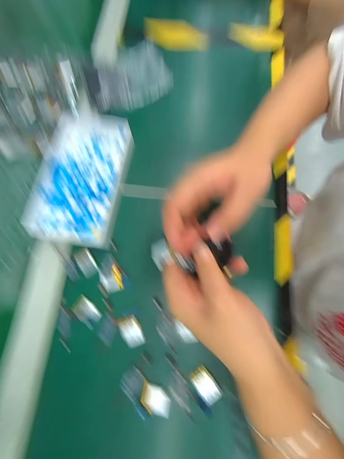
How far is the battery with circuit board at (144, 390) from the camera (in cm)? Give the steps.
Endpoints: (130, 368), (167, 418)
Physical span ~ 7.1 cm
Span in the image = sqrt((167 - 130)**2 + (418 - 368)**2) = 62 px
Focal length ~ 180 px
Depth = focal length * physical span / span in the image = 180 * 7.1 / 62 = 20.6 cm
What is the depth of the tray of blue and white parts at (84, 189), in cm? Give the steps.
Endpoints: (96, 114), (63, 243)
Physical span ~ 19.6 cm
Span in the image = sqrt((96 - 63)**2 + (243 - 114)**2) = 133 px
Depth = focal length * physical span / span in the image = 180 * 19.6 / 133 = 26.5 cm
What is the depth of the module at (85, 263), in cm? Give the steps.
Endpoints: (78, 250), (93, 275)
Physical span ~ 3.9 cm
Span in the image = sqrt((93 - 78)**2 + (275 - 250)**2) = 29 px
Depth = focal length * physical span / span in the image = 180 * 3.9 / 29 = 24.2 cm
